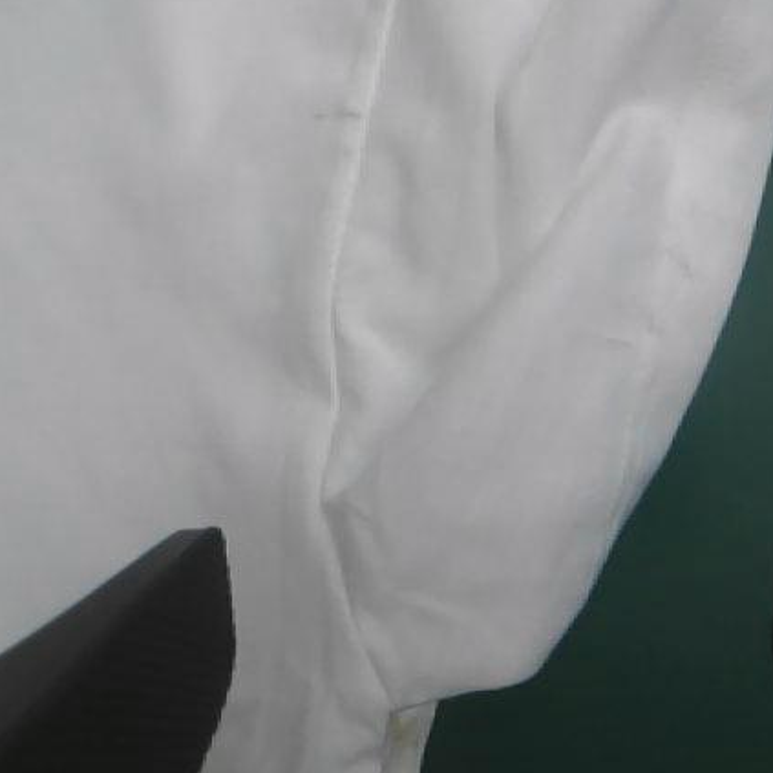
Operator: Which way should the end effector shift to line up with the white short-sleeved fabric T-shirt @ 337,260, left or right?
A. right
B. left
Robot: B
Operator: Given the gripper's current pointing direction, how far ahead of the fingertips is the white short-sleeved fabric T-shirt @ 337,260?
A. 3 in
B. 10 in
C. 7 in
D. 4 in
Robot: D
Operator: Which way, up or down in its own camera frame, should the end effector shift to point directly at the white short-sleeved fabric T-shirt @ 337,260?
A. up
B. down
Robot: A
